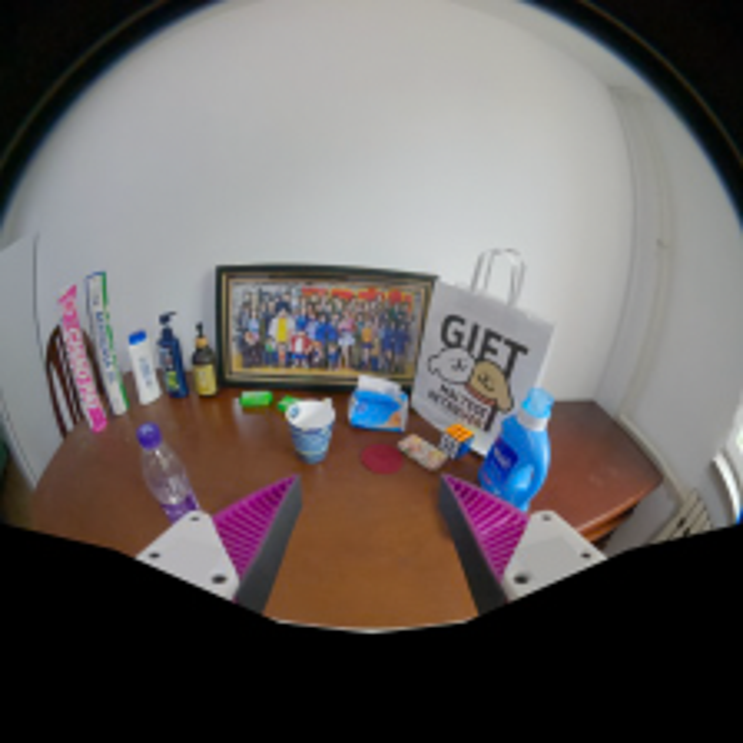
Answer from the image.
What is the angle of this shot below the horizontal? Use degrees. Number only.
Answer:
27
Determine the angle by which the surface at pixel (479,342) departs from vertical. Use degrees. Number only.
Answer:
0
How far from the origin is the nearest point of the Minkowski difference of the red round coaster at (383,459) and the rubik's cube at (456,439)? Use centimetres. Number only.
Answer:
9
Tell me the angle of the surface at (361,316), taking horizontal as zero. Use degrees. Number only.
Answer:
78
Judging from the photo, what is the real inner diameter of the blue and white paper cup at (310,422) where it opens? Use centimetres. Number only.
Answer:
8
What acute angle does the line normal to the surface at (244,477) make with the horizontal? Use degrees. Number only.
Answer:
90
